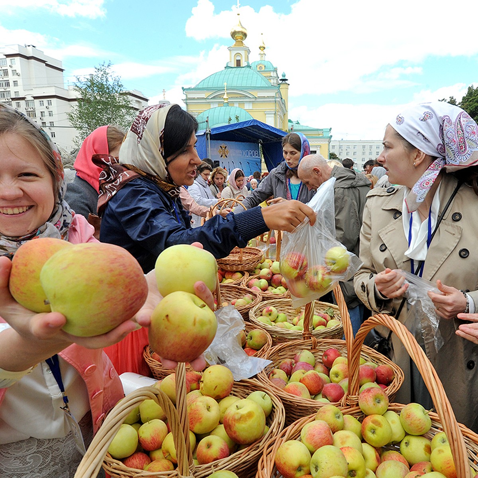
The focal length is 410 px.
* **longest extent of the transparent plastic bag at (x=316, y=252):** 1.2 feet.
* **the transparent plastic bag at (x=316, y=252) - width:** 0.8 feet.
